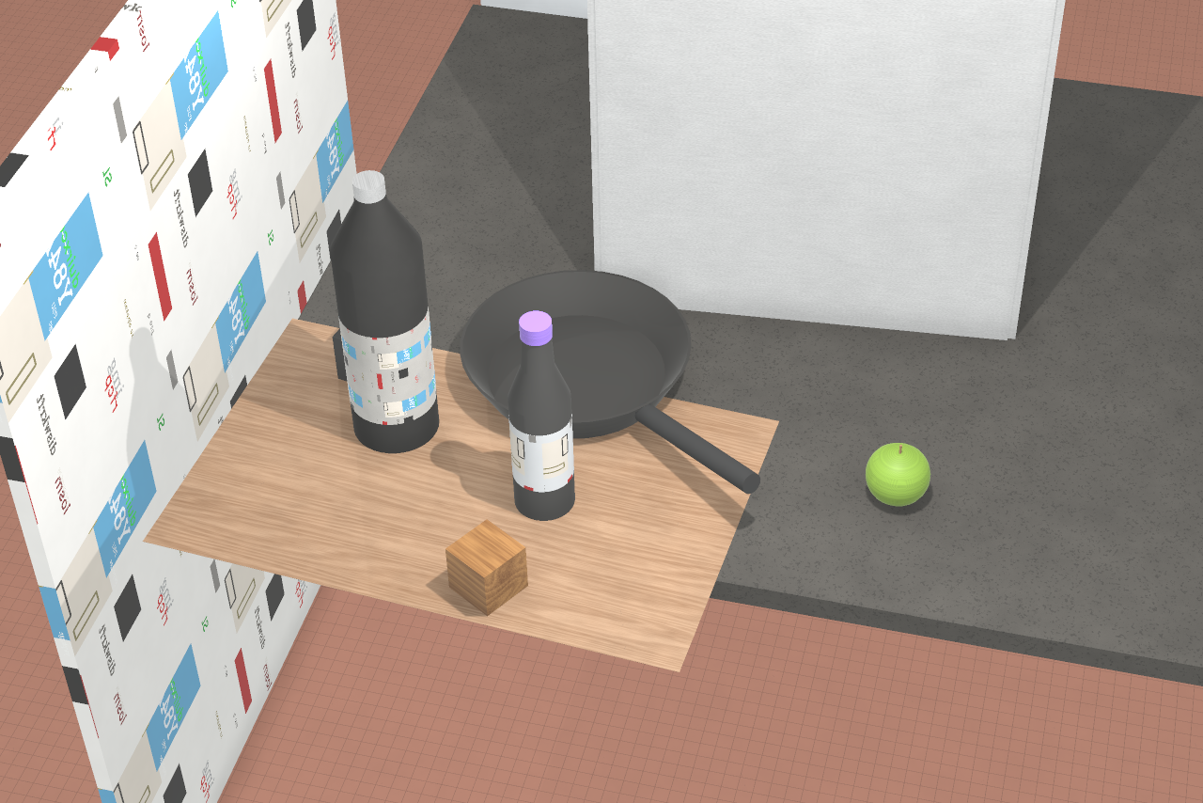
The range from the camera to the bottle at column 384, row 322 is 205 cm.
Along the camera's viewing axis, the spot at pixel column 737, row 67 is 210 cm out.
The block at column 487, row 567 has a depth from the camera of 198 cm.
The block at column 487, row 567 and the spot at pixel column 44, row 439 sit about 54 cm from each other.
A string stretched from the spot at pixel column 966, row 239 to the bottle at column 384, row 322 would measure 61 cm.
From the lens, the spot at pixel column 46, row 390 is about 220 cm away.
The pan at column 597, row 356 is at a depth of 227 cm.
The range from the camera to the spot at pixel column 406, row 431 is 215 cm.
